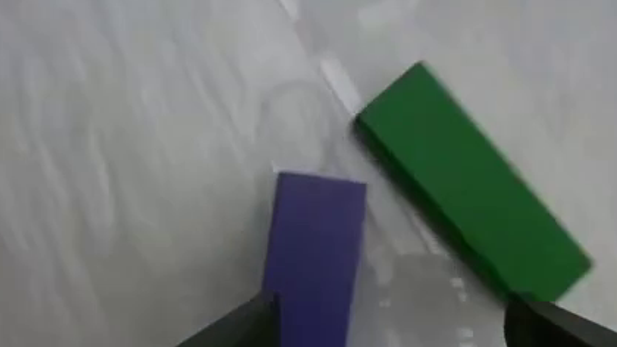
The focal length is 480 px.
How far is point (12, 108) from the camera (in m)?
0.14
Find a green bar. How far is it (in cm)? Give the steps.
Position in the image: (470, 200)
Edge pixels: (384, 90), (560, 296)
Apparent size = √((560 - 384)² + (296 - 90)²) = 271 px
Physical size ≈ 7.7 cm
Depth = focal length × physical size / apparent size = 480 × 7.7 / 271 = 13.6 cm
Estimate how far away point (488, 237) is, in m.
0.14
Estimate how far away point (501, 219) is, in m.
0.14
